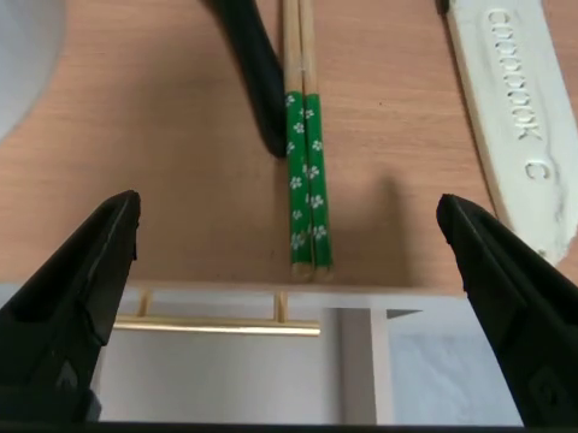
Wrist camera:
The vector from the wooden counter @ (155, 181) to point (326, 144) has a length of 84 mm.
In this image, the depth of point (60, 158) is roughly 175 mm.
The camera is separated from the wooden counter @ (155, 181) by 179 mm.
